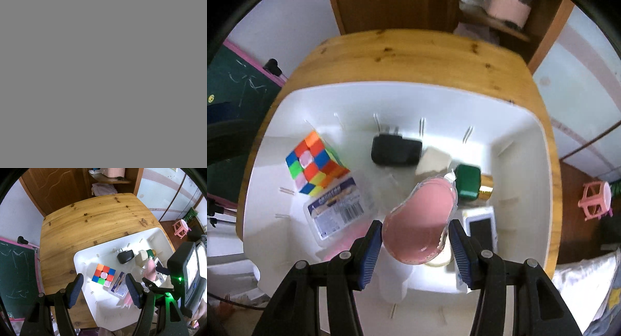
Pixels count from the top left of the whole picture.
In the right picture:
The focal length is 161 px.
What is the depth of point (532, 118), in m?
0.13
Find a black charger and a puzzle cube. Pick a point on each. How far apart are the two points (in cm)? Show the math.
Black charger: pixel (395, 152), depth ≈ 18.3 cm
Puzzle cube: pixel (316, 162), depth ≈ 14.2 cm
Gap across the image ≈ 8.2 cm
Depth gap = 18.3 − 14.2 = 4.1 cm
Straight-line distance = √(gap across the image² + depth gap²) = √(8.2² + 4.1²) = 9.2 cm
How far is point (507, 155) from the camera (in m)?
0.19
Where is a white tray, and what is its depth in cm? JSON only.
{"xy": [512, 124], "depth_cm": 14.8}
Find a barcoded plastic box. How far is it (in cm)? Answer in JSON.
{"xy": [335, 209], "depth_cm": 15.7}
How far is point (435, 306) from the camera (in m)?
0.16
